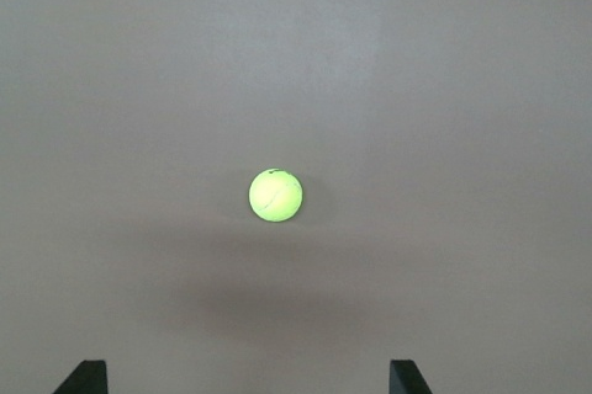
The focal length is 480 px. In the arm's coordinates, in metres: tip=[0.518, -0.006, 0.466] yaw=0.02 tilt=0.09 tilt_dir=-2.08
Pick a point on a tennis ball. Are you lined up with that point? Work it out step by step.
Tennis ball: pixel (274, 191)
Where the gripper would land: (287, 179)
Gap right in the picture ≈ -0.016 m
Gap up in the picture ≈ -0.014 m
Picture right, in the arm's axes = (cos(yaw), sin(yaw)) = (cos(0.02), sin(0.02)) = (1.000, 0.020)
Picture up, in the arm's axes = (-sin(yaw), cos(yaw)) = (-0.020, 1.000)
Move = gap right × picture right + gap up × picture up = -0.016 × (1.000, 0.020) + (-0.014) × (-0.020, 1.000) = (-0.016, -0.014) m
Goal = tip + move = (0.518, -0.006) + (-0.016, -0.014) = (0.502, -0.020) m
Distance to move = √((-0.016)² + (-0.014)²) = 0.021 m
Lined up (within 0.02 m)? 0.021 ≥ 0.02, so no
